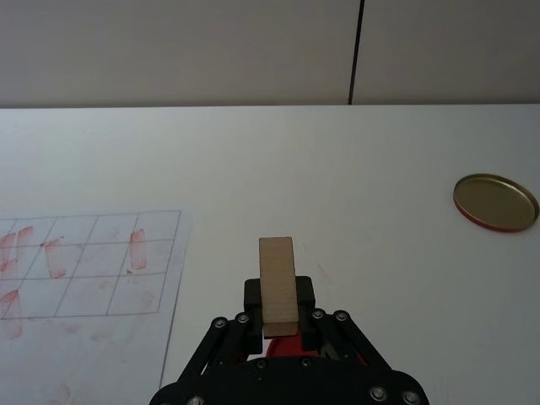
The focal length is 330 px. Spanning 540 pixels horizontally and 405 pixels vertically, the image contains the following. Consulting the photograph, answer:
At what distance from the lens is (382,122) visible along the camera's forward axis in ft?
1.211

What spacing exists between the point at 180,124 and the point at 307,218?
196 millimetres

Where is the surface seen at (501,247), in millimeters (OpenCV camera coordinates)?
(186, 36, 264)

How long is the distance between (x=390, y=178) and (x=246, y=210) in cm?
14.1

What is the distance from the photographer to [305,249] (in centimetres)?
27.5

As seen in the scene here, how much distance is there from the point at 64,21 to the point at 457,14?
16.44 inches

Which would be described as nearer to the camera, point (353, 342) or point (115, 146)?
point (353, 342)

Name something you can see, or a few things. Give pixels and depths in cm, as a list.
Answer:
- small light-tan wooden stamp block (278,279): 16.5 cm

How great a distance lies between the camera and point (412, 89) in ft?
1.309

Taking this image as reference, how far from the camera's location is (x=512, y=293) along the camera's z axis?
238 millimetres

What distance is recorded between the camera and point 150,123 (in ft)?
1.283

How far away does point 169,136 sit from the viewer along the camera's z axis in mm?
375

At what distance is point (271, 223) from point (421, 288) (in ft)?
0.425

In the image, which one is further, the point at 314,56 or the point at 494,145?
the point at 314,56

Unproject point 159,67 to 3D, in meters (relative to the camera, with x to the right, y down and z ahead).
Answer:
(-0.132, -0.162, 0.397)

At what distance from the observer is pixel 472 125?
35.9cm

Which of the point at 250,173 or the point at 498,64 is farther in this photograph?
the point at 498,64

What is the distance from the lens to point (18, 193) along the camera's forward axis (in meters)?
0.330
